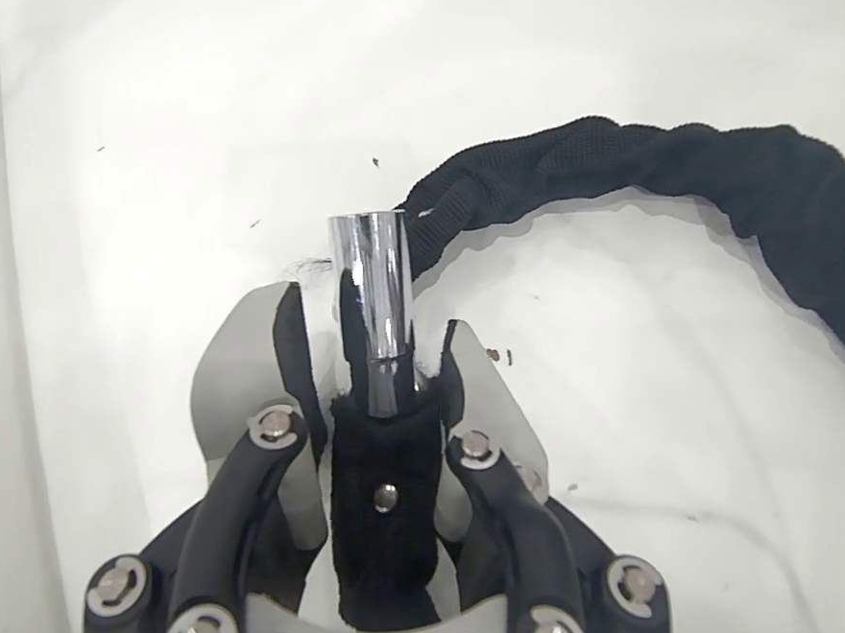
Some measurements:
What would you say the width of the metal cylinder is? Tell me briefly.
17 mm
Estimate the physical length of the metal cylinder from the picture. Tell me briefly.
Approximately 48 mm.
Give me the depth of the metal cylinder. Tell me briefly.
108 mm, roughly.
